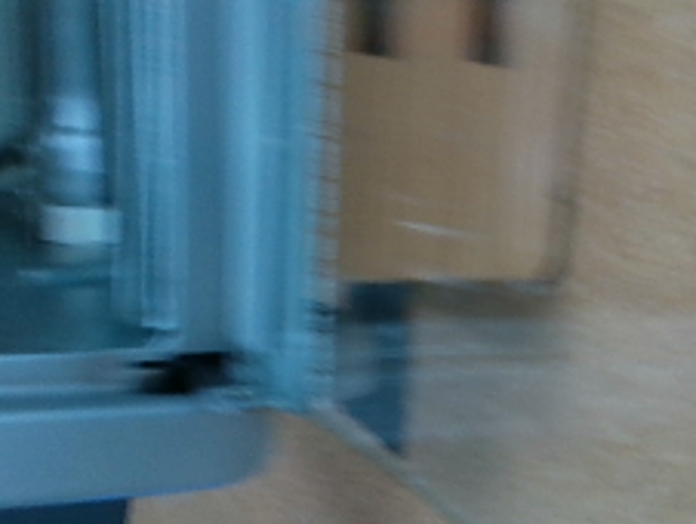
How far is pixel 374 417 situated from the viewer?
303 mm

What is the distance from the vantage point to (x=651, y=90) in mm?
175

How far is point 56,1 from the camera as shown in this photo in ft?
0.889

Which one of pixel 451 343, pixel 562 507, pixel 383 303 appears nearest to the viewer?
pixel 562 507

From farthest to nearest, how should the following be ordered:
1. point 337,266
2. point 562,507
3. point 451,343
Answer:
point 451,343 > point 562,507 > point 337,266

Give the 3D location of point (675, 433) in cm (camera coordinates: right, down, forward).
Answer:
(6.1, 3.2, 17.5)

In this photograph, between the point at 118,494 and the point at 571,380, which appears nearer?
the point at 118,494

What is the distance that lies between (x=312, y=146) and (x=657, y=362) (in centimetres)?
7.8

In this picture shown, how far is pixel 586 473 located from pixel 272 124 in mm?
102

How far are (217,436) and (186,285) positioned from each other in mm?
29

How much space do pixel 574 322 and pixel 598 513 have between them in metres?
0.040

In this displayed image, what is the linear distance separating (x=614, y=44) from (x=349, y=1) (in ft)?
0.174

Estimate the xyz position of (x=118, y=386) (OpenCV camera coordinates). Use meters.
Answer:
(-0.042, 0.023, 0.176)

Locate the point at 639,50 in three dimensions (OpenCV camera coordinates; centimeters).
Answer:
(5.5, -4.0, 17.7)

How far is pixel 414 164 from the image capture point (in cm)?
18.5

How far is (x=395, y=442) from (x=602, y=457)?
10.1 cm

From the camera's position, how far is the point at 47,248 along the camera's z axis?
259 mm

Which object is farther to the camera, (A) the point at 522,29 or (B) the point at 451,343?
(B) the point at 451,343

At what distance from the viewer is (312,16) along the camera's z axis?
15.3cm

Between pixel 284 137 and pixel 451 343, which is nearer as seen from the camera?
pixel 284 137

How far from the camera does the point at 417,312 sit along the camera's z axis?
270 mm

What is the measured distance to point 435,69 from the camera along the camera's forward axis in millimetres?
182

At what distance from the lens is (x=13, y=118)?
0.360 meters
